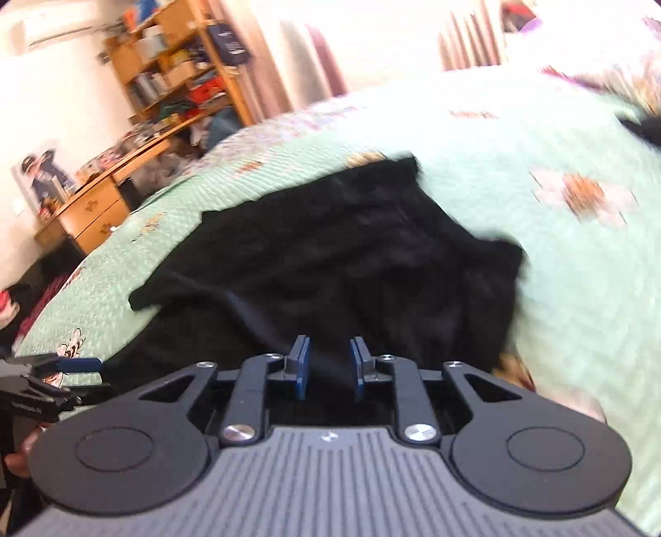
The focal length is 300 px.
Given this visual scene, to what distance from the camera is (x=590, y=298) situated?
0.157m

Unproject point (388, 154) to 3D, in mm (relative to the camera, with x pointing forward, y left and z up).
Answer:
(484, -94, 189)

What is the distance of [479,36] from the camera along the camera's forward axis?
1668mm

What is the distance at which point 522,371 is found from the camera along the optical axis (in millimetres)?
145

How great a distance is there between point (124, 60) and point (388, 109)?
8.474 feet

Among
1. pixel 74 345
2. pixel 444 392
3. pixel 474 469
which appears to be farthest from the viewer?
pixel 74 345

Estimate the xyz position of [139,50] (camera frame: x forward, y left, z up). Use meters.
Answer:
(1.715, 1.609, 1.826)

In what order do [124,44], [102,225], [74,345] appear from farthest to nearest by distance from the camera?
[124,44] > [102,225] > [74,345]

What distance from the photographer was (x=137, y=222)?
783mm

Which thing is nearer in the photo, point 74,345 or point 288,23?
point 74,345

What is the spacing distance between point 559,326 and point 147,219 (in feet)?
2.950

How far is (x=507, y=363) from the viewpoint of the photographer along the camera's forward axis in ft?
0.498

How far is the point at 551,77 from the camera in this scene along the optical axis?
74.9 cm

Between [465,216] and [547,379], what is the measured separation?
0.618 ft

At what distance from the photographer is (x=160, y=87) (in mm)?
1967

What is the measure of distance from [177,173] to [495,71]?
230.5cm

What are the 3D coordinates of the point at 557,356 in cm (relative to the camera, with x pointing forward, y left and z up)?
(14.1, -13.4, -5.2)

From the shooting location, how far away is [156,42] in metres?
1.682

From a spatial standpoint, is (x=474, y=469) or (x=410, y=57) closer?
(x=474, y=469)

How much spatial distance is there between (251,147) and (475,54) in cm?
205.6

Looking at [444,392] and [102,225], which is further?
[102,225]

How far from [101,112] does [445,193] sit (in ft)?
9.057

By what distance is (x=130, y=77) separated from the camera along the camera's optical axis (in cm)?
188.3
